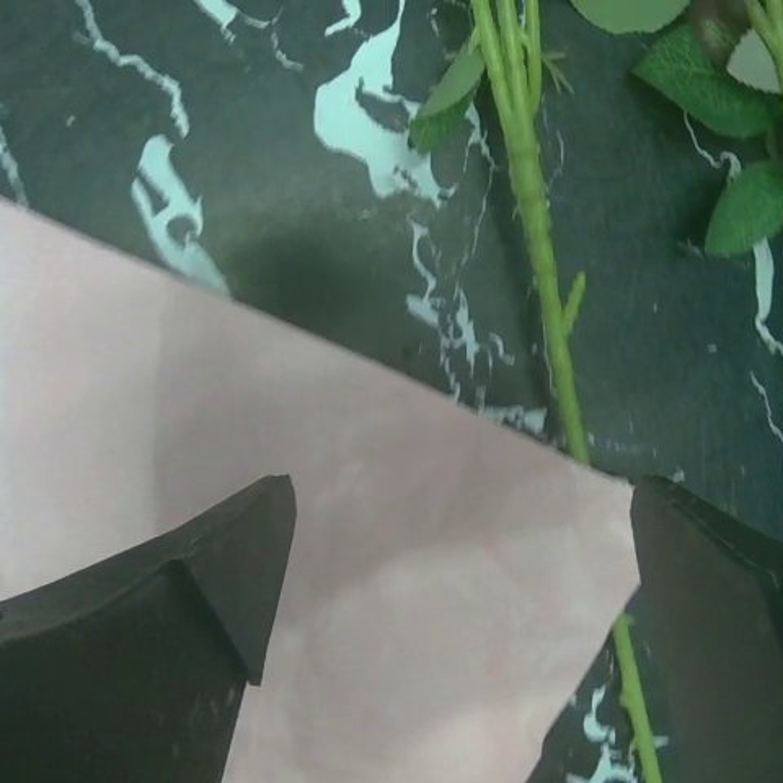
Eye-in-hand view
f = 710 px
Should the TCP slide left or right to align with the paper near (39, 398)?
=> left
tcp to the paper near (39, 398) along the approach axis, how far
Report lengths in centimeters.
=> 2.6 cm
